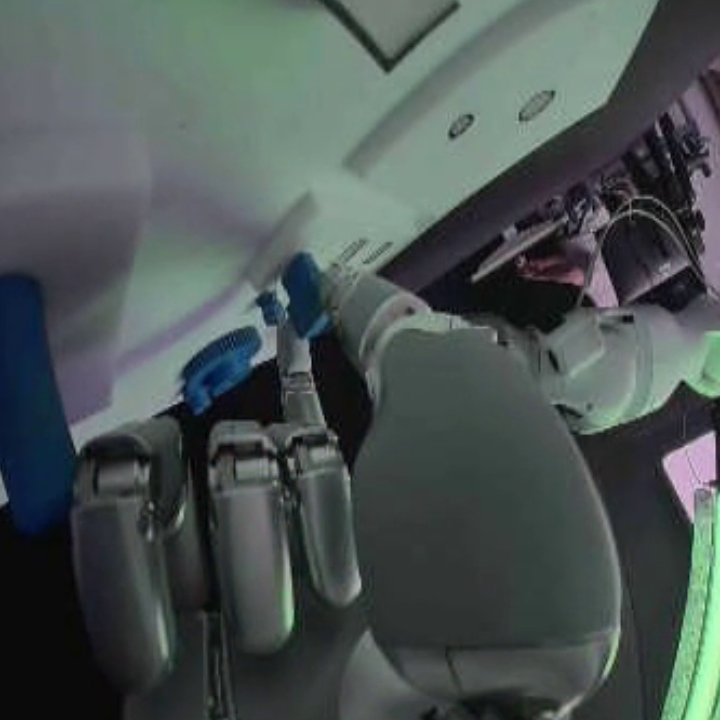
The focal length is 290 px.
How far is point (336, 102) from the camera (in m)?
0.071
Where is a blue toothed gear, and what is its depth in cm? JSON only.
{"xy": [223, 362], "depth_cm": 18.2}
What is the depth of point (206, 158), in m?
0.062
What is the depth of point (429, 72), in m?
0.075
